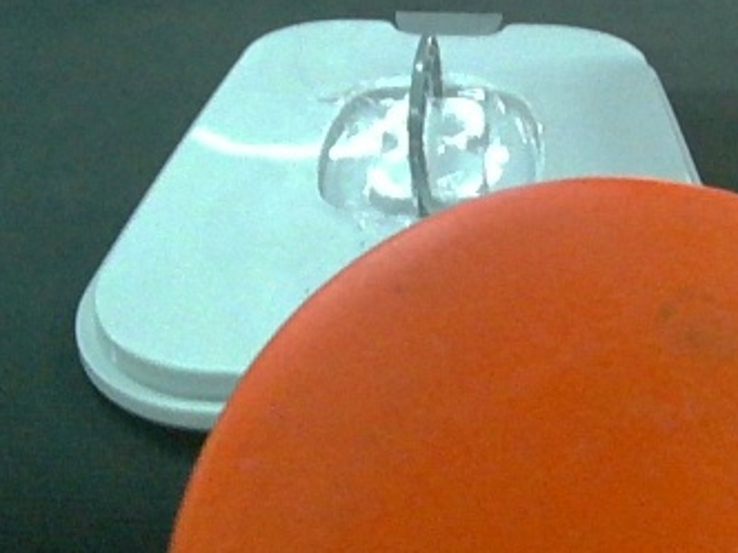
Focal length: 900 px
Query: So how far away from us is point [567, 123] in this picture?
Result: 43.9 cm
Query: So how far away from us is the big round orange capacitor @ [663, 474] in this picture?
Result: 6.4 cm
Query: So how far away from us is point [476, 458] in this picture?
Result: 6.7 cm
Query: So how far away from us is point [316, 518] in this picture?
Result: 6.6 cm
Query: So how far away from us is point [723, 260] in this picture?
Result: 7.5 cm
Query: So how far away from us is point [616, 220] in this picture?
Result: 7.9 cm
